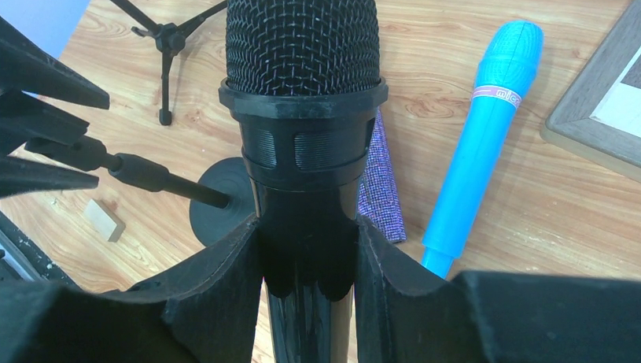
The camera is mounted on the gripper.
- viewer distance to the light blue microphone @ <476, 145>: 270 millimeters
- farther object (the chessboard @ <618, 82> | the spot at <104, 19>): the spot at <104, 19>
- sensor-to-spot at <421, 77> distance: 339 millimeters
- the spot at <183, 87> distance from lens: 477 millimeters
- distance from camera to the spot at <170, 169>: 443 millimeters
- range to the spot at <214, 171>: 393 millimeters
